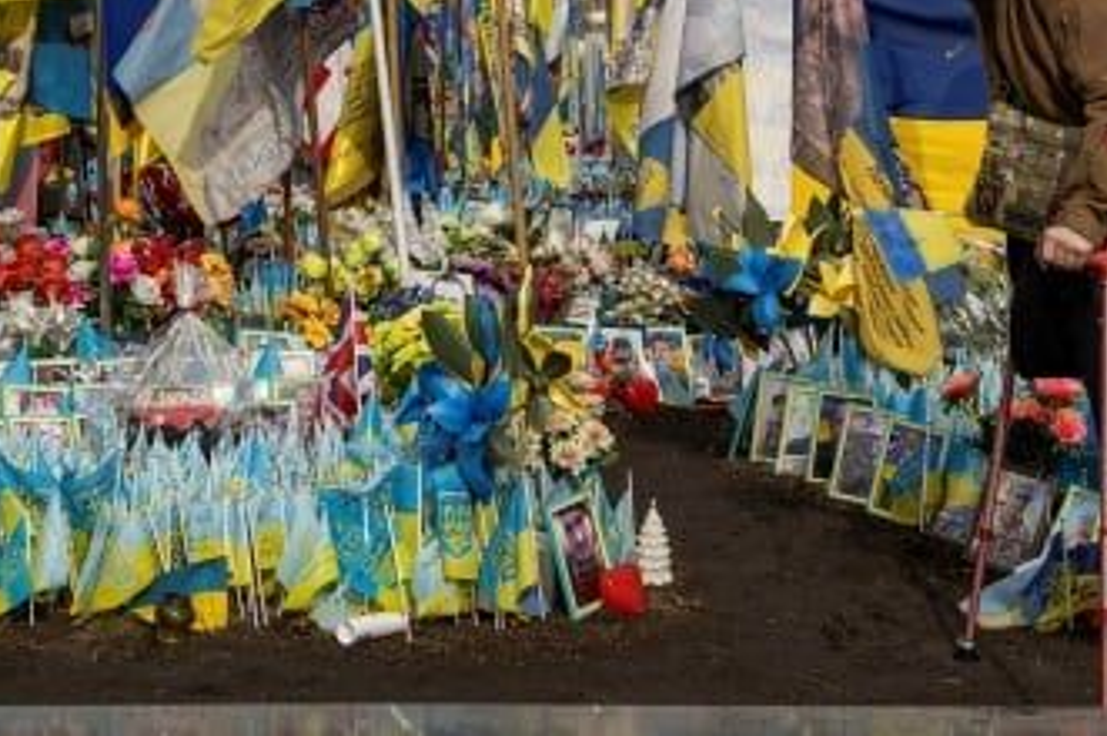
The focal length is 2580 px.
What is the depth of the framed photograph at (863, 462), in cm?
887.5
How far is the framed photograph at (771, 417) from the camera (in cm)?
974.2
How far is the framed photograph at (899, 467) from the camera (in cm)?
857.8
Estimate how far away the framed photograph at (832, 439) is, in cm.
929.7
